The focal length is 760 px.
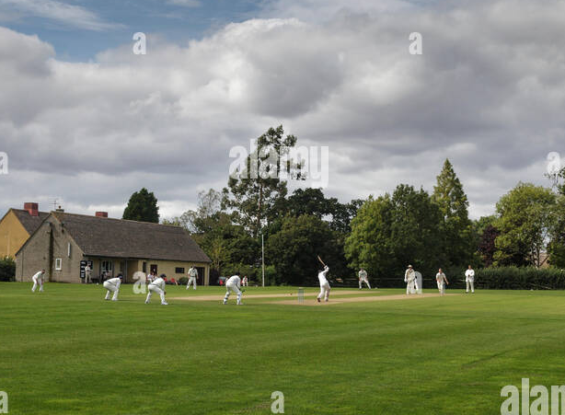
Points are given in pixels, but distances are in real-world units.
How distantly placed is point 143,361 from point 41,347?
10.3 feet

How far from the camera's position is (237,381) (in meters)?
12.6

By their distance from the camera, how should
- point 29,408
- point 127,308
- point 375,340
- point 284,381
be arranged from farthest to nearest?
1. point 127,308
2. point 375,340
3. point 284,381
4. point 29,408

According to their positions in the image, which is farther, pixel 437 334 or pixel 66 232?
pixel 66 232

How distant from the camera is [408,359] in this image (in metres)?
15.8

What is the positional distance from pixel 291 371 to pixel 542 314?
2003 cm

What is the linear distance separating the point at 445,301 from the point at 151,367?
98.8ft

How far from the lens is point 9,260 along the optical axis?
2994 inches

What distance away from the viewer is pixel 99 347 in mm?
16903

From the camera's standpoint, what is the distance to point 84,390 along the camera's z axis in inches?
452

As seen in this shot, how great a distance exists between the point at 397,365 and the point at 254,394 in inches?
167

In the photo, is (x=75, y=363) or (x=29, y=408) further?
(x=75, y=363)

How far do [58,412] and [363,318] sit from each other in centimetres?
1809

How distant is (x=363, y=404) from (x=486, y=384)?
9.77 feet

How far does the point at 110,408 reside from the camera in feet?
33.6

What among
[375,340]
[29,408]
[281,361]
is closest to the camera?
[29,408]

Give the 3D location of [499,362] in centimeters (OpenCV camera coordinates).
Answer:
(442, 316, 1555)

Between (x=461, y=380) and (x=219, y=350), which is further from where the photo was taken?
(x=219, y=350)

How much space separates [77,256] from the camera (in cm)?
7765

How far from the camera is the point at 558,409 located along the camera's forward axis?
10.7 meters

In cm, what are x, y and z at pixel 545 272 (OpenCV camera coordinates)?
(2602, 649, 7551)

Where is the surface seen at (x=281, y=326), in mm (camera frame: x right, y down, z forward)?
(-44, 3638, 23283)

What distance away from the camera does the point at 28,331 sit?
19875mm
